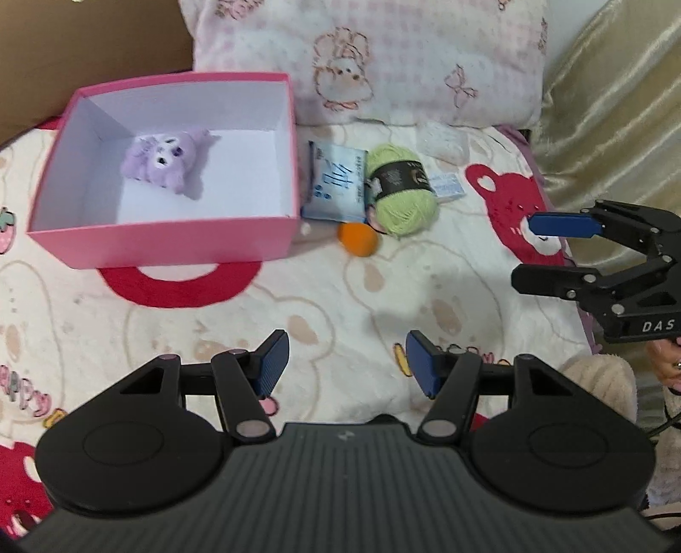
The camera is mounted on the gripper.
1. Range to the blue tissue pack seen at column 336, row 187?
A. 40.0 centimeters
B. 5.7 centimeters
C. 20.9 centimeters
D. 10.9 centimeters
A.
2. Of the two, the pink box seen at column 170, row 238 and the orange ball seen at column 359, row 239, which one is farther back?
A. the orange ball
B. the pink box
A.
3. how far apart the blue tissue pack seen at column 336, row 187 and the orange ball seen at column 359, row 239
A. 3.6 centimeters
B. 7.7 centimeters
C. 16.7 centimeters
B.
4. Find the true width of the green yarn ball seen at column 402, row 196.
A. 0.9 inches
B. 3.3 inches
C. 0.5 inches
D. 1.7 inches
B.
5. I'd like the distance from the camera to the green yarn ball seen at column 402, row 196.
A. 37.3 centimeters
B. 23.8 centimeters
A.
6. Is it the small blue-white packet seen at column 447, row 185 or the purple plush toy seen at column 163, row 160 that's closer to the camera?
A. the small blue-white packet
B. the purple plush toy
B.
